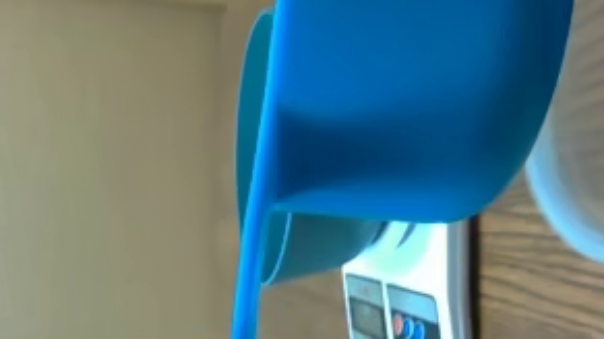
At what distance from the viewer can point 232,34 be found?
1.18 m

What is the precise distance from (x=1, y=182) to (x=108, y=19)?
34.6 cm

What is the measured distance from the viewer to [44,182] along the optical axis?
114.1 centimetres

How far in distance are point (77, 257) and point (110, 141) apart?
0.21m

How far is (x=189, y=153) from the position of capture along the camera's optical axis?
3.991 feet

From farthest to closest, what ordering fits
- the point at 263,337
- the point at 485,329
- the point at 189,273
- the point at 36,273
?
the point at 189,273 → the point at 36,273 → the point at 263,337 → the point at 485,329

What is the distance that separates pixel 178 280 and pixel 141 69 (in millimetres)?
388

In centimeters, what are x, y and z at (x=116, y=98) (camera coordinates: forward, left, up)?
(118.4, 33.3, 12.8)

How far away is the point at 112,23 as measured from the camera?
1188mm

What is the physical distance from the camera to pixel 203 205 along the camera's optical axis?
122.1 cm

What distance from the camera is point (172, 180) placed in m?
1.21

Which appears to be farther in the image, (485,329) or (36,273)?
(36,273)

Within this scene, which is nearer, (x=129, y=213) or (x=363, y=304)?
(x=363, y=304)

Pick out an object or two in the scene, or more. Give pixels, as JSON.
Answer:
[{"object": "bright-blue scoop", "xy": [429, 36]}]

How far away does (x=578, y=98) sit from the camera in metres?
0.30

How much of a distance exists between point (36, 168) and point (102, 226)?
0.15 metres

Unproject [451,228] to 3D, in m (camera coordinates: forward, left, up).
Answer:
(0.360, -0.078, -0.031)

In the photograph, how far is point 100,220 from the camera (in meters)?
1.17
